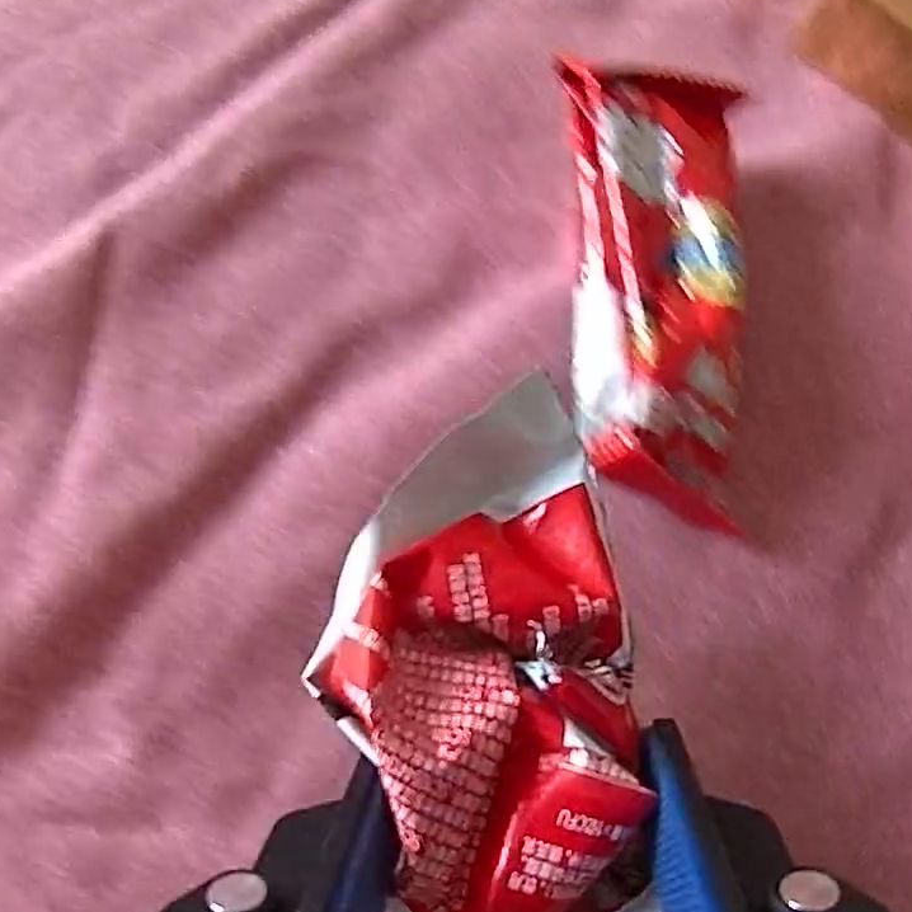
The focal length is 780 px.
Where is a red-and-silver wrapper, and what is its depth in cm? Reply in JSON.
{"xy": [469, 662], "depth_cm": 10.3}
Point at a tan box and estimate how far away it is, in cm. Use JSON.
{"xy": [871, 31], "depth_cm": 18.3}
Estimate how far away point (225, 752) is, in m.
0.132
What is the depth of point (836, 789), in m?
0.156
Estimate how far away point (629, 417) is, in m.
0.140
